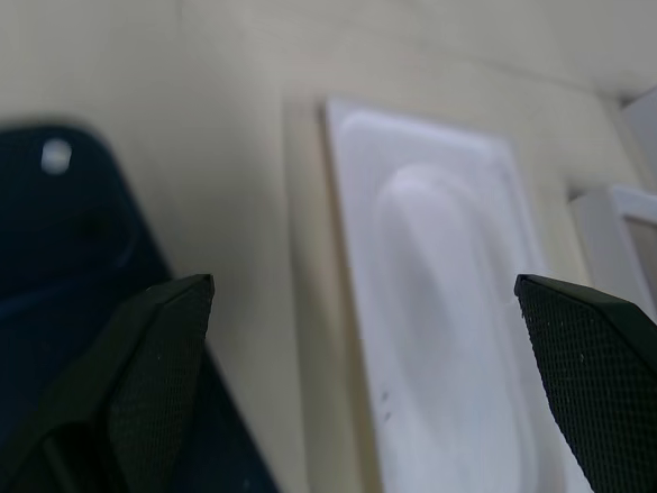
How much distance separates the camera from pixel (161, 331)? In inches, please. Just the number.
2.9
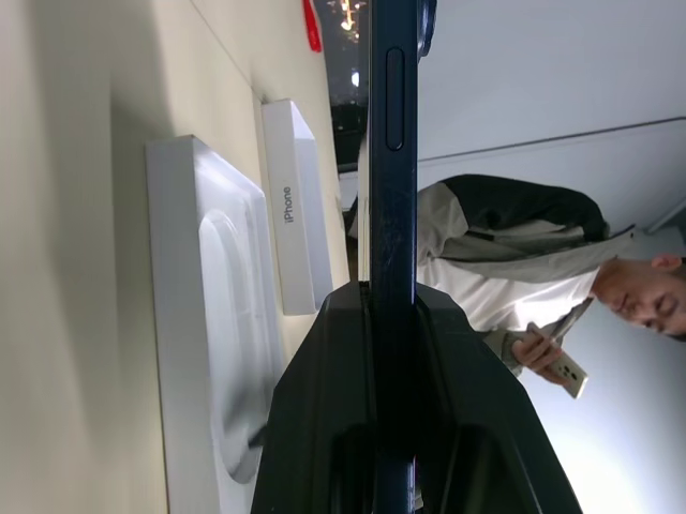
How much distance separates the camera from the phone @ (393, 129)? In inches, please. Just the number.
3.1
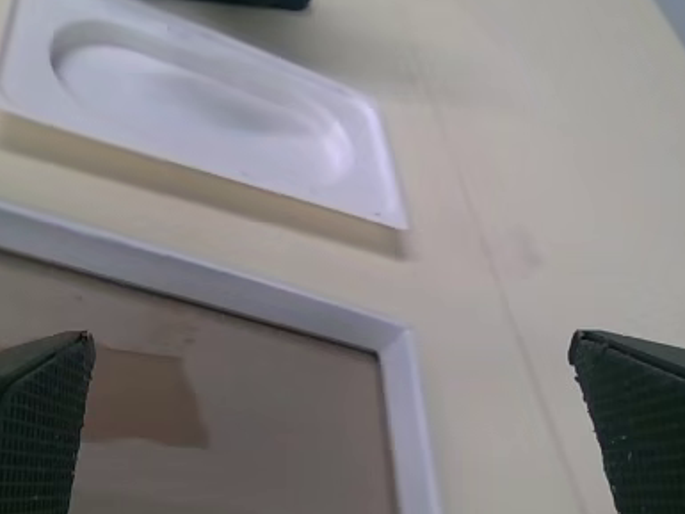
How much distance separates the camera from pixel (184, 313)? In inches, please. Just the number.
8.9
